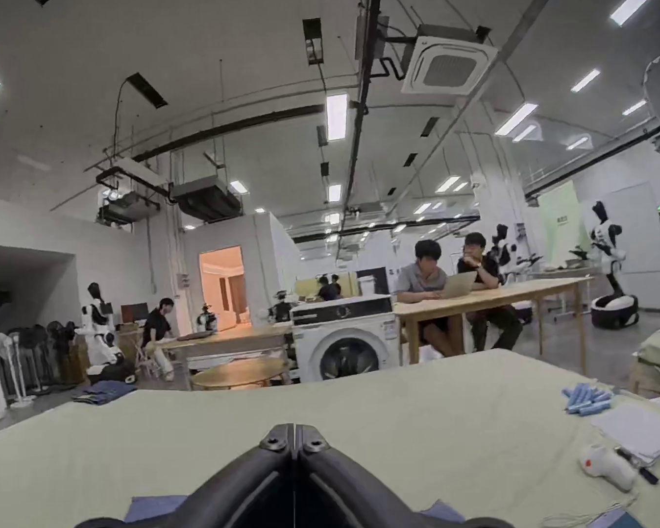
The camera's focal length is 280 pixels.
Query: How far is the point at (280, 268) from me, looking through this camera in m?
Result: 6.81
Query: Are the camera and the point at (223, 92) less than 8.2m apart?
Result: Yes.
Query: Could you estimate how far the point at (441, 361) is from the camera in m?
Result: 1.06
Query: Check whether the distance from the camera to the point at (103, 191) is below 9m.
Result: Yes.
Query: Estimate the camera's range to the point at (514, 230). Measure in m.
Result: 5.73
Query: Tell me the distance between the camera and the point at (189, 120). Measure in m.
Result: 5.23
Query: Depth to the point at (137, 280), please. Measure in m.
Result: 5.26
